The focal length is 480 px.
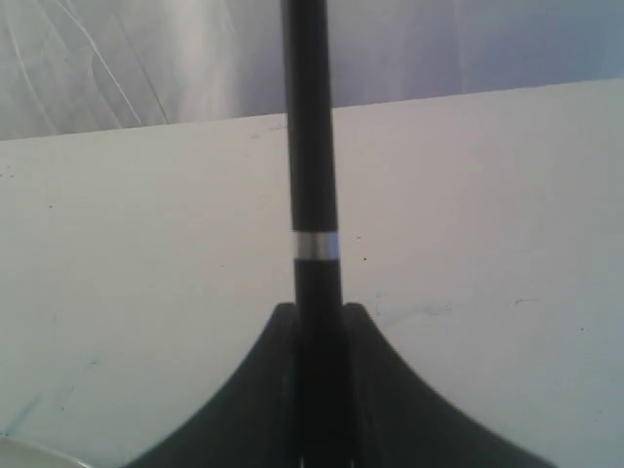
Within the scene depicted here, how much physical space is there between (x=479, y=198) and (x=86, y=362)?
32.2cm

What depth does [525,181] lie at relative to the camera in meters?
0.385

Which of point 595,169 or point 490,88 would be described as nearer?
point 595,169

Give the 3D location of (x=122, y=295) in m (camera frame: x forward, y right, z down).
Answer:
(0.393, -0.154, 0.067)

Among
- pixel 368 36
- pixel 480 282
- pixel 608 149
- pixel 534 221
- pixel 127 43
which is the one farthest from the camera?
pixel 127 43

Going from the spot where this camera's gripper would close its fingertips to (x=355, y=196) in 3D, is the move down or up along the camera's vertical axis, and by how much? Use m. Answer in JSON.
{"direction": "up", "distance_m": 0.048}

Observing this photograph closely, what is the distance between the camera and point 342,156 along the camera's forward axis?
46.5 cm

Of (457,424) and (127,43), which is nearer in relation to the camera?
(457,424)

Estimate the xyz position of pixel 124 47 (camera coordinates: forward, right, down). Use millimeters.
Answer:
(623, -240, -213)

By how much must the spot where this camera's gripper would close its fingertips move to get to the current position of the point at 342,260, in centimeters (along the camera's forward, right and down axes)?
(24.9, 2.3, 0.3)

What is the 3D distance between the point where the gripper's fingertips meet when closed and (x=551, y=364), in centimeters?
21.4

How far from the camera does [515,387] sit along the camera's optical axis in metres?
0.272

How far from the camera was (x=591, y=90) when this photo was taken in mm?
451

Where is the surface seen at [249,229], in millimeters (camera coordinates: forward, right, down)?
(419, -54, 14)

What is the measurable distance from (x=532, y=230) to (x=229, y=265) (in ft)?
0.762

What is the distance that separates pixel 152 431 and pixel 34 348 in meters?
0.137

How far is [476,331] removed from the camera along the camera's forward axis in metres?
0.302

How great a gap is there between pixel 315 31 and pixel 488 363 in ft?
0.810

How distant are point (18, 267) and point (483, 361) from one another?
0.408 meters

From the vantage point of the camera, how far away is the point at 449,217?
0.375 m

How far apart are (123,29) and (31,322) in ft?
1.250

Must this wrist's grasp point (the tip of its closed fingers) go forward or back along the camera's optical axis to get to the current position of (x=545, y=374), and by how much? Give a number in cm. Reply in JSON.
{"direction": "forward", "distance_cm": 15.4}

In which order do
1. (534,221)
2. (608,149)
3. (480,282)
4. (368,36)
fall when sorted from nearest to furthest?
(480,282)
(534,221)
(608,149)
(368,36)

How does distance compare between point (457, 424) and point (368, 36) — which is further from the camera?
point (368, 36)

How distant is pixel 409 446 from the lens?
0.212 feet

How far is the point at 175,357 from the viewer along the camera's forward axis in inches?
13.36

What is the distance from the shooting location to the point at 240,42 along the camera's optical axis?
564 mm
